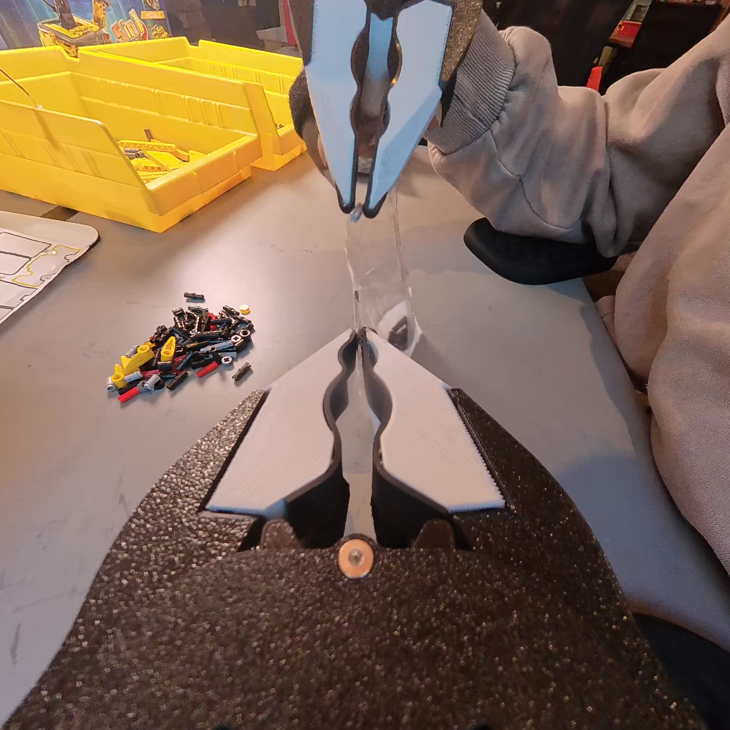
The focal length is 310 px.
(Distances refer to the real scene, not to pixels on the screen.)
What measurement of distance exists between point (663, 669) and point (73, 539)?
28.2 cm

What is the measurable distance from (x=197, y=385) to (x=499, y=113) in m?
0.324

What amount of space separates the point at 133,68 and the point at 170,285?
1.157 ft

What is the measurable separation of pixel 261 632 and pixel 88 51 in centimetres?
68.7

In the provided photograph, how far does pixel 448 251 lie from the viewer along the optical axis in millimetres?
368

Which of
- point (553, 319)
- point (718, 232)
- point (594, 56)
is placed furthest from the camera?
point (594, 56)

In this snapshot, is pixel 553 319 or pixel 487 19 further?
pixel 553 319

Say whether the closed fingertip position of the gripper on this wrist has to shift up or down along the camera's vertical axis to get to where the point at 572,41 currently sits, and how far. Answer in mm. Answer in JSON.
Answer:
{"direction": "up", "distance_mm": 860}

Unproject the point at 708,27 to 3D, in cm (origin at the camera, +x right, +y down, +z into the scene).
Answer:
(227.1, -222.9, 202.5)

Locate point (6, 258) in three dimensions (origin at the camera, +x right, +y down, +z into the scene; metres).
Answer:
(-0.320, -0.095, 0.273)

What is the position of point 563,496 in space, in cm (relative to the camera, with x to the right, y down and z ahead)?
(4.3, 2.9, 6.6)

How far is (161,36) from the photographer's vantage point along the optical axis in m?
0.512

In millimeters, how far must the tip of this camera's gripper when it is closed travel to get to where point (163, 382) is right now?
162

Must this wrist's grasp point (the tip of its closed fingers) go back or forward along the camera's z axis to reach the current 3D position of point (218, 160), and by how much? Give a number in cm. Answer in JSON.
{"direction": "forward", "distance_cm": 20.4}

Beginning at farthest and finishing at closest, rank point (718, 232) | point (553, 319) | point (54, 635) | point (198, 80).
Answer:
point (198, 80) → point (553, 319) → point (718, 232) → point (54, 635)

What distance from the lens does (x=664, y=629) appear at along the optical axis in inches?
5.61

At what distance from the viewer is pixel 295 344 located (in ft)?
0.837

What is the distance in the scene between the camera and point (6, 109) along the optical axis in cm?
26.7

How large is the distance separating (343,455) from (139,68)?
1.838ft

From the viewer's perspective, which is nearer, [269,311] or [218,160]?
[269,311]

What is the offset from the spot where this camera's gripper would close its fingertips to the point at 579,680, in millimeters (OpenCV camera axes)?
(28, 56, -113)

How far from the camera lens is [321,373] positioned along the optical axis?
105mm

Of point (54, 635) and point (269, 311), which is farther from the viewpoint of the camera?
point (269, 311)

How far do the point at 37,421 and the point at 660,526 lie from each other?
0.395 meters

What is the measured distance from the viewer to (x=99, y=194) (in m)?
0.316

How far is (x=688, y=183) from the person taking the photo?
0.768 ft

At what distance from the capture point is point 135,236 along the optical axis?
13.05 inches
